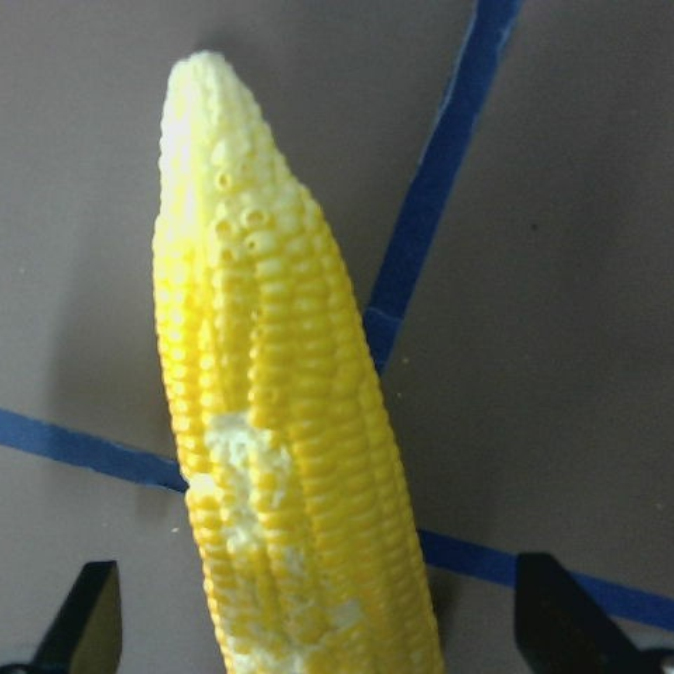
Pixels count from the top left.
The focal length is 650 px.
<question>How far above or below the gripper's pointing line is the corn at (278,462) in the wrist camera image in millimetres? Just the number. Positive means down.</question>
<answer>-36</answer>
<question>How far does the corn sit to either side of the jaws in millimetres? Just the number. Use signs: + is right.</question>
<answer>-9</answer>
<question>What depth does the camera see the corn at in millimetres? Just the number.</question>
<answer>131</answer>
